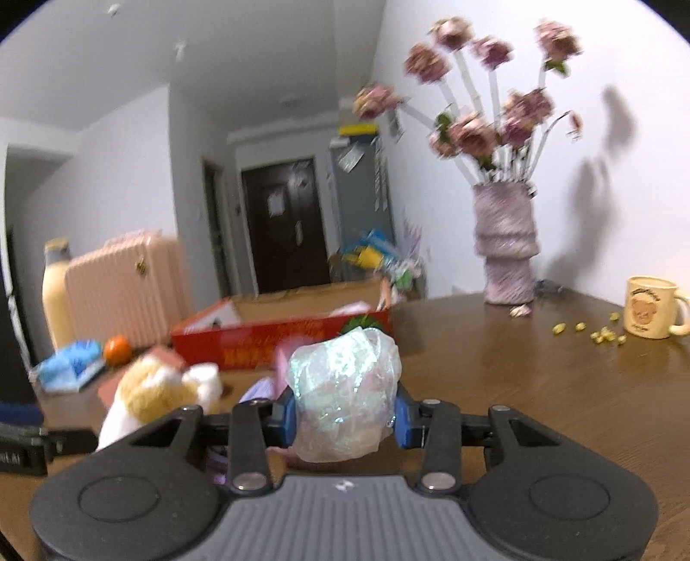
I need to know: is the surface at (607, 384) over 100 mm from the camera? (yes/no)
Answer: yes
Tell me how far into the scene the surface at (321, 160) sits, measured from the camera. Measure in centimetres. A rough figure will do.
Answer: The surface at (321, 160) sits about 456 cm away.
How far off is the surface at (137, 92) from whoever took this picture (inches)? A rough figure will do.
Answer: About 82 in from the camera.
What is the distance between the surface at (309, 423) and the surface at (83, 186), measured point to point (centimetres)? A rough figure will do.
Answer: Around 383 cm, point to point.
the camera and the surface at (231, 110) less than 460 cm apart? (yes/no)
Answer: yes
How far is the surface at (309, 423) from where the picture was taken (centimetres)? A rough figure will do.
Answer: Approximately 12 cm.
